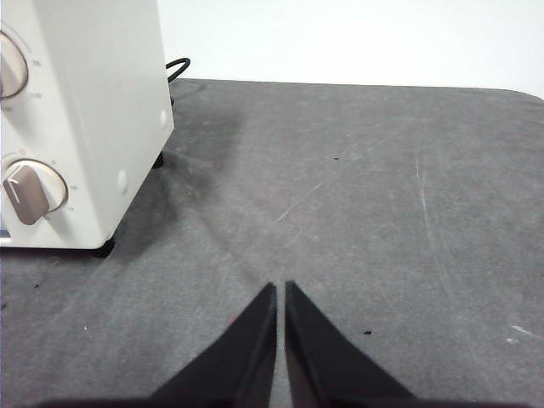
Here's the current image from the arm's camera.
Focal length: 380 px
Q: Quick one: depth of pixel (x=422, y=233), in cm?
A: Around 33.2cm.
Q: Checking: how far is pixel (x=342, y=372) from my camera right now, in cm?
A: The depth is 7.3cm.
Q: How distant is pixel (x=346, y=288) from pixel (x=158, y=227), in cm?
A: roughly 16.6cm
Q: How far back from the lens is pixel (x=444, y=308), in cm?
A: 26.4cm, roughly.
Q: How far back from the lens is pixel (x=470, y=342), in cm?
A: The camera is 24.3cm from pixel (x=470, y=342).
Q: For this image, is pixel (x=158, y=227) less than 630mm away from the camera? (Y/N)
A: Y
